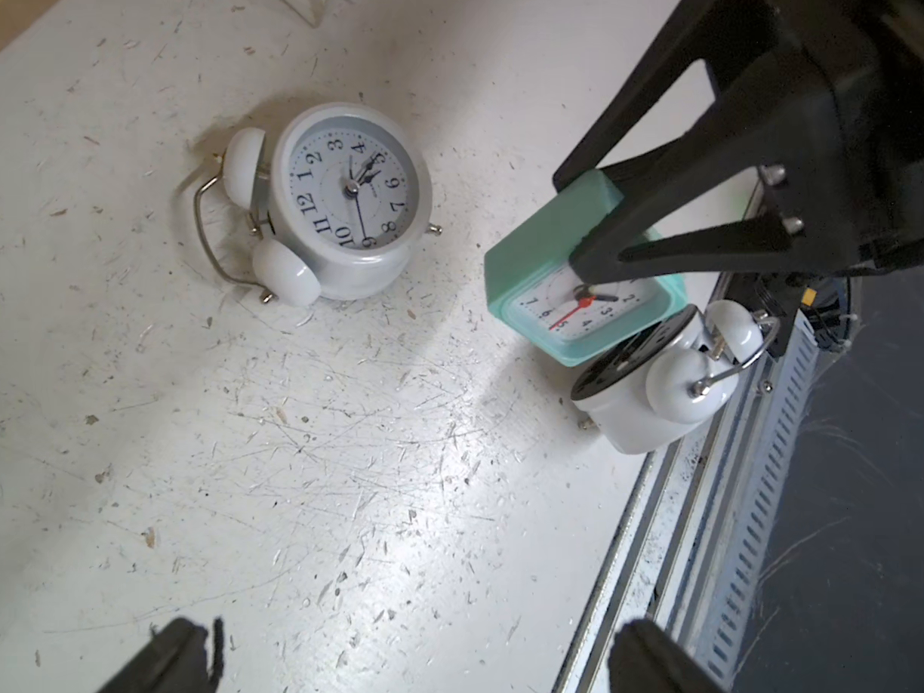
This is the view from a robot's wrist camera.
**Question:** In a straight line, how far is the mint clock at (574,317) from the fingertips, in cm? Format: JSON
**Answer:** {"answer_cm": 14.5}

